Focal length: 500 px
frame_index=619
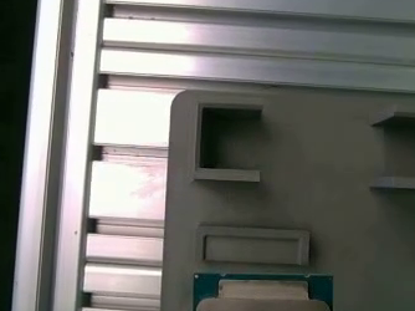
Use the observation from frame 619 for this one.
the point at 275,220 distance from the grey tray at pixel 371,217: 5.1 cm
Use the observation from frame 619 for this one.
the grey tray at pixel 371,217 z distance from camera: 25.9 cm
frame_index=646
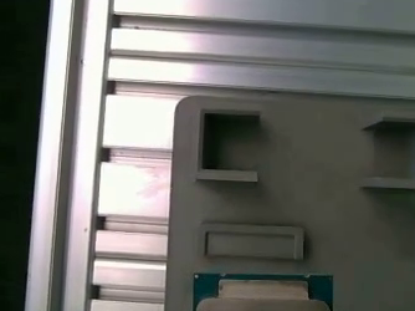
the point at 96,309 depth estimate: 28.9 cm
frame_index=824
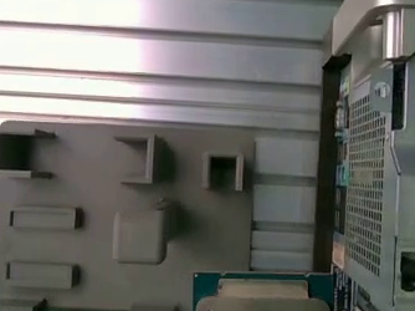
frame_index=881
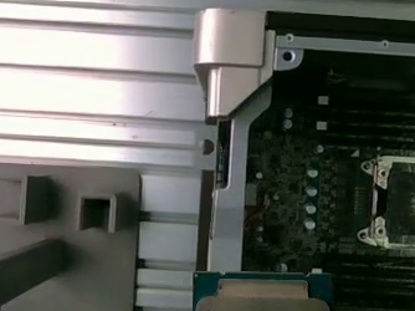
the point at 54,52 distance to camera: 43.4 cm
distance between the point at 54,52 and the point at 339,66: 25.7 cm
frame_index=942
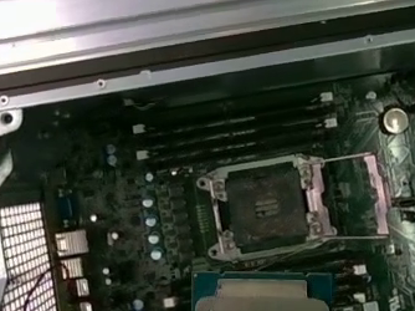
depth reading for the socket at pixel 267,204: 39.1 cm
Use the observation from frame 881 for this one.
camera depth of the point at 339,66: 29.5 cm
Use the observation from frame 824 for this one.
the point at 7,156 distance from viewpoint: 40.0 cm
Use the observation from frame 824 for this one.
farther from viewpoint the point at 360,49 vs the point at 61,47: the point at 61,47
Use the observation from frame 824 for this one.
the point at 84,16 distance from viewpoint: 43.6 cm
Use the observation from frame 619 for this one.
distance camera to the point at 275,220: 26.1 cm
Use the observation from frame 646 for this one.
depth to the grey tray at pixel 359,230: 27.7 cm
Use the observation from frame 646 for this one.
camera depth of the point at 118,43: 29.7 cm
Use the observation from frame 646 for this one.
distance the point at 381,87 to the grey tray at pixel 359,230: 8.5 cm
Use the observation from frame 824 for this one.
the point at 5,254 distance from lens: 42.1 cm
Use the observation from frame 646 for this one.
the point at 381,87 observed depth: 28.8 cm
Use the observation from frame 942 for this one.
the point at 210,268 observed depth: 39.4 cm
